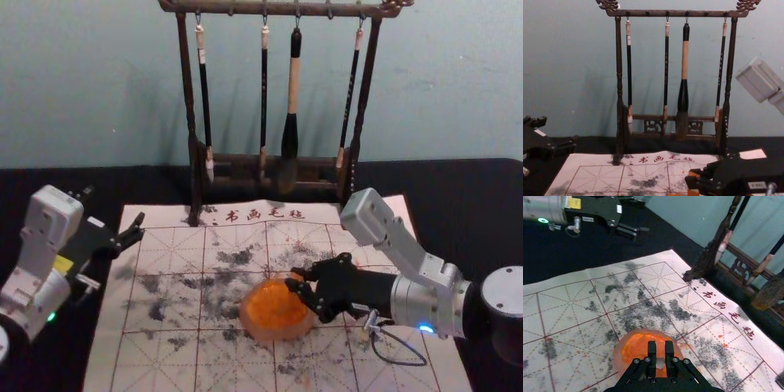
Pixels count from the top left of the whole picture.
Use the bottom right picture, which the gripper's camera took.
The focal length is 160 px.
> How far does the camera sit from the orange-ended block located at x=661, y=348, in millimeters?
I'd say 152 mm.
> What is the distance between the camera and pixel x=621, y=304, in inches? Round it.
Its depth is about 12 in.
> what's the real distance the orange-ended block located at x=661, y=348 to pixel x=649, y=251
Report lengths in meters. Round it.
Somewhere around 0.34 m.
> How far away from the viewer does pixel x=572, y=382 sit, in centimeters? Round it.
About 21 cm from the camera.
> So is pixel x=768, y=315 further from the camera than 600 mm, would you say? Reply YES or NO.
NO.
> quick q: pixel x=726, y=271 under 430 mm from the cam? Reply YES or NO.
YES.
